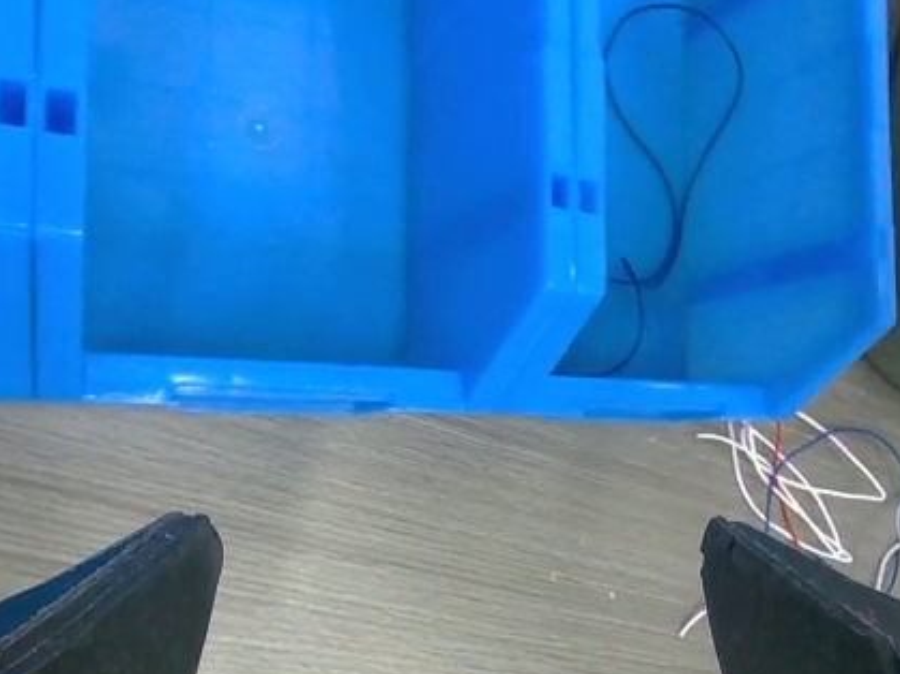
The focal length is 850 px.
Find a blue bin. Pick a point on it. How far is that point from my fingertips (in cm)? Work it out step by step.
Where the fingertips would meet: pixel (457, 537), depth ~ 14.9 cm
Blue bin: pixel (310, 194), depth ~ 33.7 cm
Forward = object depth - fingertip depth = 33.7 - 14.9 = 18.8 cm
Right of the fingertips ~ -6.3 cm
Down from the fingertips ~ -11.4 cm
Straight-line distance = sqrt(forward**2 + right**2 + down**2) = sqrt(18.8**2 + (-6.3)**2 + (-11.4)**2) = 22.9 cm
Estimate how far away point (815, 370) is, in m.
0.341
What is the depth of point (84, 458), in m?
0.301
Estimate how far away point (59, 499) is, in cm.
29.7
